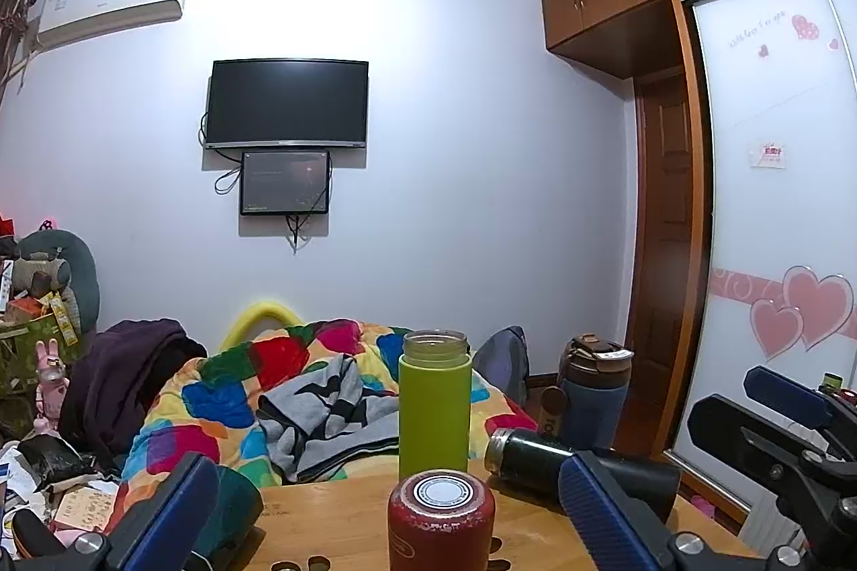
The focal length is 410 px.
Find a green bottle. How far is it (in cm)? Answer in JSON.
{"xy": [436, 360], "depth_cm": 32.4}
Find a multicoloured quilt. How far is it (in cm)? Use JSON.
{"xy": [201, 412], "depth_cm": 80.3}
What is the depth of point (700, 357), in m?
1.305
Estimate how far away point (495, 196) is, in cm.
206.7
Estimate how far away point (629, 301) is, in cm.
242.8
